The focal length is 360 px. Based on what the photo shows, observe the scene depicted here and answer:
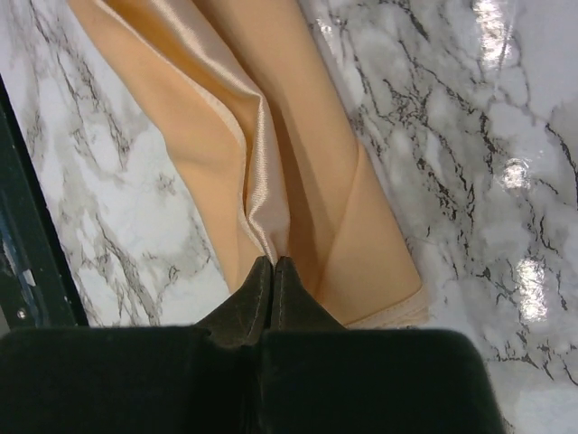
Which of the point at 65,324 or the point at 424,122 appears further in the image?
the point at 65,324

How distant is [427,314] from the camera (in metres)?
0.167

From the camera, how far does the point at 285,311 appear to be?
8.8cm

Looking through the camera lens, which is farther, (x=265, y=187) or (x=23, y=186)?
(x=23, y=186)

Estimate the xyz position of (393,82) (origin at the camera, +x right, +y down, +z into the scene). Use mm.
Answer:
(43, -57, 149)

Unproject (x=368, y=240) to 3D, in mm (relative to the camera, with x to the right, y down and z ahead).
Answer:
(35, 10, 161)

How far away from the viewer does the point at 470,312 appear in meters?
0.158

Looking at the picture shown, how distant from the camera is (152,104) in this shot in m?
0.178

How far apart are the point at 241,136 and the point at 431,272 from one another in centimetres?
10.6

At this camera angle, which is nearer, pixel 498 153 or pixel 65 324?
pixel 498 153

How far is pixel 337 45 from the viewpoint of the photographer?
0.509 feet

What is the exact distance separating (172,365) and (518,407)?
0.607 feet

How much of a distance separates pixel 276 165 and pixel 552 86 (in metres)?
0.105

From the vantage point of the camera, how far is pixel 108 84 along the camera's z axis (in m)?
0.225

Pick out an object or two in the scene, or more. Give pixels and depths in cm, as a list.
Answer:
- cloth (298, 154): 16.2 cm

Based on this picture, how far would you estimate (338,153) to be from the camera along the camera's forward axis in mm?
157

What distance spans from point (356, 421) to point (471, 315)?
15.2 cm

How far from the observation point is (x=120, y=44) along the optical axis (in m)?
0.171
